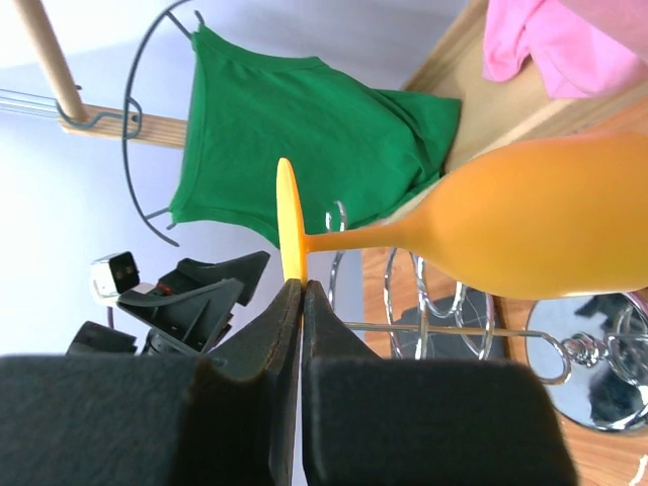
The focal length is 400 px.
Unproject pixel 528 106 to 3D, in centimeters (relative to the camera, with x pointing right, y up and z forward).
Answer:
(25.2, 16.3, 47.6)

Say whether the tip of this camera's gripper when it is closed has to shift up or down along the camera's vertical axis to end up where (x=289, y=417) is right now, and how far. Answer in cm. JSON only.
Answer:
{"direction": "down", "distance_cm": 2.0}

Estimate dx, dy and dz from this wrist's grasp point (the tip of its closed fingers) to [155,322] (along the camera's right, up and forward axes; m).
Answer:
(-0.154, -0.060, 0.230)

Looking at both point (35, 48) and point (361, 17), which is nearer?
point (35, 48)

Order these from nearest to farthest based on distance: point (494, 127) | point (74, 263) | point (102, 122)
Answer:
point (494, 127), point (102, 122), point (74, 263)

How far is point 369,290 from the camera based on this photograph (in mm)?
873

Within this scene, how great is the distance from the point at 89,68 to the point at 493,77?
747 mm

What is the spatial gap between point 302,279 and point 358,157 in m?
0.53

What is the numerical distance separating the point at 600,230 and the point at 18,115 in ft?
3.47

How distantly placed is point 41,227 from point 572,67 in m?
0.92

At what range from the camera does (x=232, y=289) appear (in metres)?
0.37

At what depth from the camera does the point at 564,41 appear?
0.38 metres

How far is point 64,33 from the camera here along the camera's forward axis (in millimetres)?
697

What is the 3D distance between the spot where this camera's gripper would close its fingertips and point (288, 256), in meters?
0.02

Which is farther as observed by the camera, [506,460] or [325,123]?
[325,123]

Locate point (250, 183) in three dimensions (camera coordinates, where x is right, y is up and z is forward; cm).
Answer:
(-11.5, 9.2, 64.2)

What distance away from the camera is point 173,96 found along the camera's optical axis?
852 mm

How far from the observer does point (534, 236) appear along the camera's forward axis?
5.31 inches

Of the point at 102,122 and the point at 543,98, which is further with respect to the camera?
the point at 102,122

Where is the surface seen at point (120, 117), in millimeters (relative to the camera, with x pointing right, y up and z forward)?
(-300, 184, 586)

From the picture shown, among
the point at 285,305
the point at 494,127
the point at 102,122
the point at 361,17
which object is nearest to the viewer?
the point at 285,305

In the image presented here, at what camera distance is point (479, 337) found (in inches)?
19.70

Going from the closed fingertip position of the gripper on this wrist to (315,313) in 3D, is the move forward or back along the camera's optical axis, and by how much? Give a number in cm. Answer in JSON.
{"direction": "back", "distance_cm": 3.9}

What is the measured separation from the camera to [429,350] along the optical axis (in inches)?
22.84

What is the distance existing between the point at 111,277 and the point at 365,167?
0.41 metres

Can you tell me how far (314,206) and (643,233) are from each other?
1.871ft

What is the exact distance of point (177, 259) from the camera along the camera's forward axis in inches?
33.85
